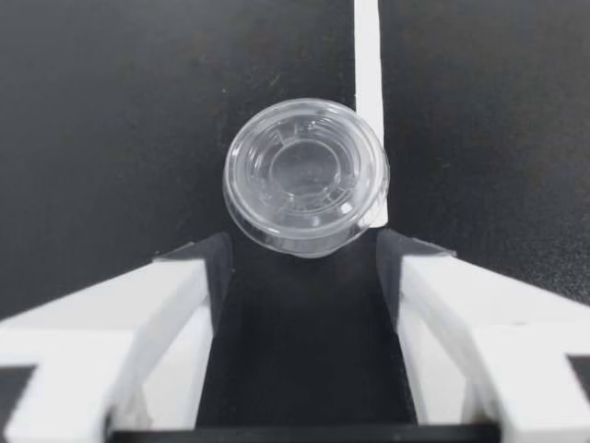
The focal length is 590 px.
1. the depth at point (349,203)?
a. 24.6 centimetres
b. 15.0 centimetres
b
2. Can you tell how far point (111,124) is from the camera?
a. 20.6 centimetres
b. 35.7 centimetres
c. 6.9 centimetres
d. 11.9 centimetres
a
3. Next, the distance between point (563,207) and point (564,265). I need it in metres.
0.019 metres
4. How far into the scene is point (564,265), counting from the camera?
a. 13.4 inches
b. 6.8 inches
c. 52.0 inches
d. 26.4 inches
b
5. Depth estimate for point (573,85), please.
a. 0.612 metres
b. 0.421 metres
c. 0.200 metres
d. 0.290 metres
c
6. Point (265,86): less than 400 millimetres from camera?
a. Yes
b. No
a
